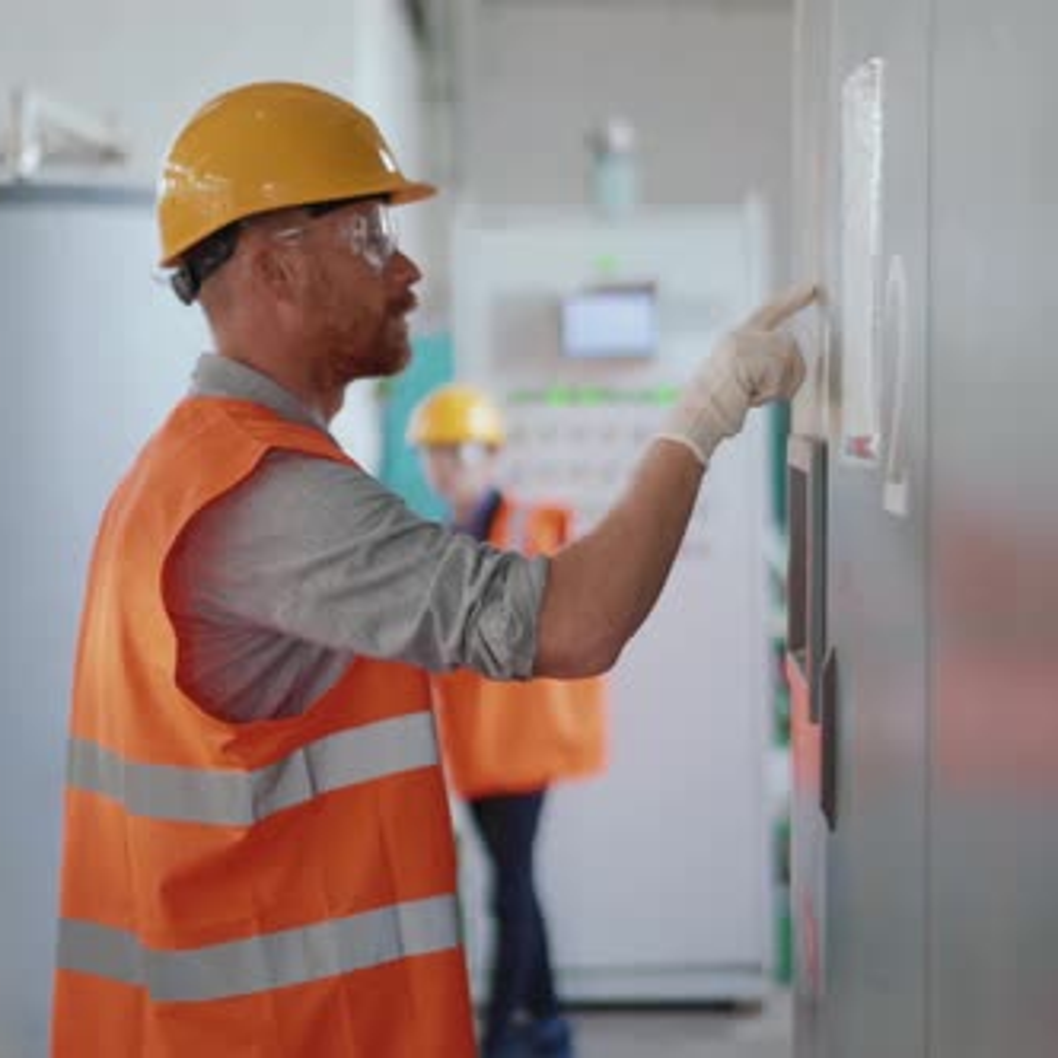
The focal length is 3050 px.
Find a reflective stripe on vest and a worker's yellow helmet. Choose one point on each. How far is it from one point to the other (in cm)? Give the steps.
Reflective stripe on vest: pixel (259, 954), depth ≈ 322.6 cm
Worker's yellow helmet: pixel (272, 160), depth ≈ 333.3 cm
Gap across the image ≈ 85.3 cm
Depth gap = 333.3 - 322.6 = 10.7 cm
Total distance = sqrt(gap across the image^2 + depth gap^2) = sqrt(85.3^2 + 10.7^2) = 86.0 cm
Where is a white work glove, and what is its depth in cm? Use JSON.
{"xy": [740, 377], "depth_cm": 325.0}
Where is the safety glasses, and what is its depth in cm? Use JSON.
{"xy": [358, 234], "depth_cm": 338.2}
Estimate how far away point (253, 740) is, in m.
3.205
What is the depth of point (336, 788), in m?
3.258
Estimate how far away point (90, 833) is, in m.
3.370
